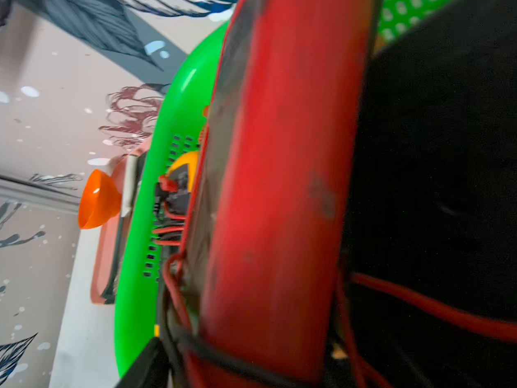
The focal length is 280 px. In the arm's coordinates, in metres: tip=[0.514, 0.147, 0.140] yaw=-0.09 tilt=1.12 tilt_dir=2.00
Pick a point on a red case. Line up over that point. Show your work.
Red case: at (283, 161)
Where the gripper would land: (232, 350)
Error right in the picture ≈ 0.042 m
Error up in the picture ≈ 0.041 m
Picture right, in the arm's axes = (cos(yaw), sin(yaw)) = (cos(-0.09), sin(-0.09)) = (0.996, -0.090)
Picture up, in the arm's axes = (-sin(yaw), cos(yaw)) = (0.090, 0.996)
Move = error right × picture right + error up × picture up = 0.042 × (0.996, -0.090) + 0.041 × (0.090, 0.996) = (0.046, 0.037) m
Goal = tip + move = (0.514, 0.147) + (0.046, 0.037) = (0.560, 0.184) m
Distance to move = √(0.046² + 0.037²) = 0.059 m
Lined up before moving (within 0.02 m)? 0.059 ≥ 0.02, so no
